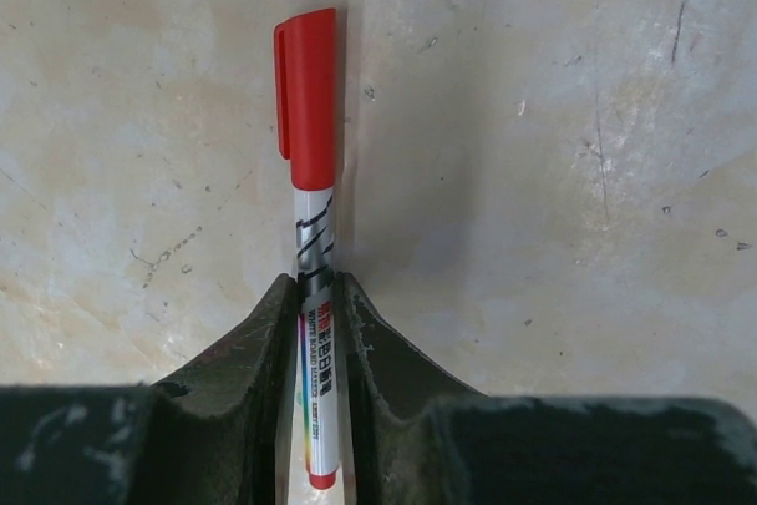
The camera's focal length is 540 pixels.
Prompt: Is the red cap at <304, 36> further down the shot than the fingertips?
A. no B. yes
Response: A

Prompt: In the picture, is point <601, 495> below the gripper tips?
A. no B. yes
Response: B

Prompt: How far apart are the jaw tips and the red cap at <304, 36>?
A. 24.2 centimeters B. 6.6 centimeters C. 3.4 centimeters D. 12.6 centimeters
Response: B

